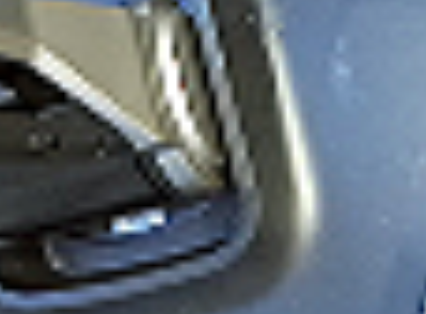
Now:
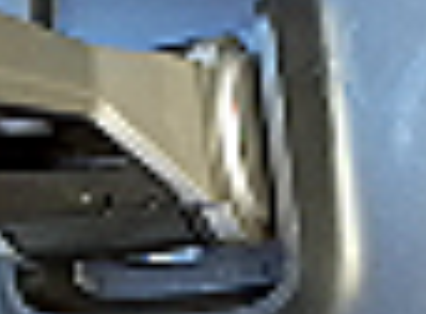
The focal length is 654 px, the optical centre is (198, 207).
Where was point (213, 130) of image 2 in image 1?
[156, 81]
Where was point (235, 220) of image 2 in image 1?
[190, 167]
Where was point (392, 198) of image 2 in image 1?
[337, 130]
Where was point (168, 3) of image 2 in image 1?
out of view
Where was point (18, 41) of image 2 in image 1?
out of view
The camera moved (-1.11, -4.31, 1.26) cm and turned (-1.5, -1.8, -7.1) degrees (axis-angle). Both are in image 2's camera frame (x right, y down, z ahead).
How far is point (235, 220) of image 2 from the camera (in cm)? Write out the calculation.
Match in image 1: (190, 167)
Lens distortion: small
Corrected for the turn = (190, 167) rotated by (1.5, 1.8, 7.1) degrees = (217, 150)
Disparity in y = 150 - 220 = -70 px
Pixels from centre = 150 - 207 = -57 px
Depth = (focal length * move down - pixels from centre * move ahead) / disparity = (654 * (-4.31) - (-57) * 1.26) / (-70) = (-2818.74 - (-71.82)) / (-70) = -2746.92 / (-70) = 39.2 cm
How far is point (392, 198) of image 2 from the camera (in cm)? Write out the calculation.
Match in image 1: (337, 130)
Lens distortion: small
Corrected for the turn = (337, 130) rotated by (1.5, 1.8, 7.1) degrees = (369, 131)
Disparity in y = 131 - 198 = -67 px
Pixels from centre = 131 - 207 = -76 px
Depth = (focal length * move down - pixels from centre * move ahead) / disparity = (654 * (-4.31) - (-76) * 1.26) / (-67) = (-2818.74 - (-95.76)) / (-67) = -2722.98 / (-67) = 40.6 cm
